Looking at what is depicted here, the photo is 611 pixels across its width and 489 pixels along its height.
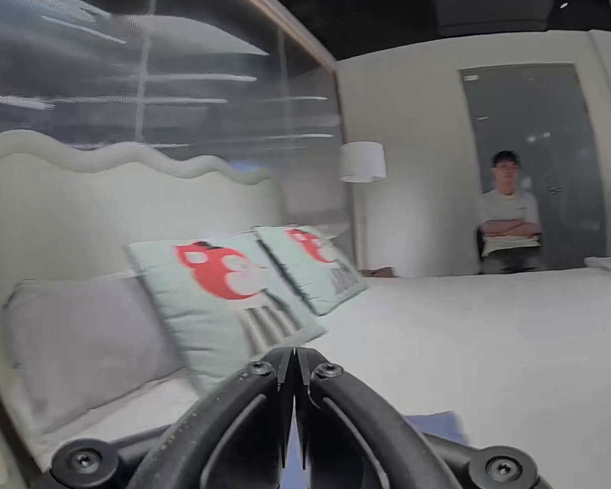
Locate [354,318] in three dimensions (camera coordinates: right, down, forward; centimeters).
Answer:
(15.5, 23.4, 87.5)

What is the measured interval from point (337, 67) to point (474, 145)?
179.4 centimetres

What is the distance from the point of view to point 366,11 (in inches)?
105.38

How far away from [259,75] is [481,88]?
224.9cm

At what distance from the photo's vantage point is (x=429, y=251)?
8.815 feet

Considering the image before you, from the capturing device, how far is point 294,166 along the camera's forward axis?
1.99m

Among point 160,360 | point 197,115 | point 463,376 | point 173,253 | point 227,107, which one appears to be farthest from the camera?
point 227,107

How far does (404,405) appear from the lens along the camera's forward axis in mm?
409

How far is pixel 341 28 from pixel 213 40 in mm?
2417

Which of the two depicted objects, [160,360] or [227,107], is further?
[227,107]

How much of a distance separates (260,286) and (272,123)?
139.9 cm

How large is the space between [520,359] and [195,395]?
64.5cm

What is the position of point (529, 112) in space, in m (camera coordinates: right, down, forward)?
(2.265, -1.286, 2.083)

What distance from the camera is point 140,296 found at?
56.3 centimetres

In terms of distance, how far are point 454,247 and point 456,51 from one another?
6.927 feet

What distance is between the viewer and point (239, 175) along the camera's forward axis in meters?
1.35

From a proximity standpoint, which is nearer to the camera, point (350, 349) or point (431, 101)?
point (350, 349)

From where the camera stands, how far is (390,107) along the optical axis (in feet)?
9.00

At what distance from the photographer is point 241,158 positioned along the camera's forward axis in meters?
1.46

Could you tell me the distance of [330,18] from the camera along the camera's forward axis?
2.90 metres

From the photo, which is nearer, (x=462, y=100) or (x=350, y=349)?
(x=350, y=349)

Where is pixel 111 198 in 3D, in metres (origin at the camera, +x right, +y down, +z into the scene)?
(-0.612, -0.138, 0.763)

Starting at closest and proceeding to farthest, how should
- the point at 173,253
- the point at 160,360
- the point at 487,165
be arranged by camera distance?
1. the point at 160,360
2. the point at 173,253
3. the point at 487,165
